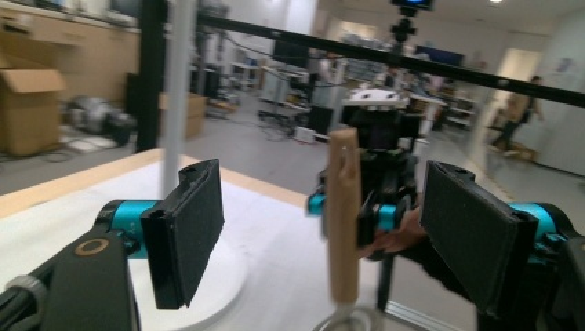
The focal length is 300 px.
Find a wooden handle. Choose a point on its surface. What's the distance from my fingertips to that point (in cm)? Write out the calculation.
Where the fingertips would meet: at (318, 185), depth ≈ 11.4 cm
Wooden handle: at (344, 174), depth ≈ 18.5 cm
Forward = object depth - fingertip depth = 18.5 - 11.4 = 7.1 cm
Right of the fingertips ≈ 2.2 cm
Down from the fingertips ≈ -0.2 cm
Straight-line distance = √(forward² + right² + down²) = √(7.1² + 2.2² + (-0.2)²) = 7.4 cm
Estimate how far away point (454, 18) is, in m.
4.419
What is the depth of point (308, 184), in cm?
243.7
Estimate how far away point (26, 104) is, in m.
1.739
